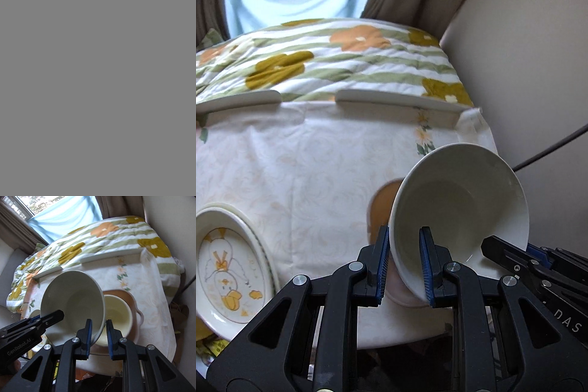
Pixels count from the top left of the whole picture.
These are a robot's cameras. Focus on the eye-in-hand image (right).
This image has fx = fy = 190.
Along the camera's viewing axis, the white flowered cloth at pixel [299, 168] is 0.239 metres out.
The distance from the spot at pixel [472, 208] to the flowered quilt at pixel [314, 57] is 0.784 metres.
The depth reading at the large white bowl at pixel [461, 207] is 0.147 metres.
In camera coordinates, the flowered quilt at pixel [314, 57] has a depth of 0.538 metres.
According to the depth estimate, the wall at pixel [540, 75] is 0.393 metres from the camera.
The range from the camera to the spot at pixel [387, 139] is 0.287 metres.
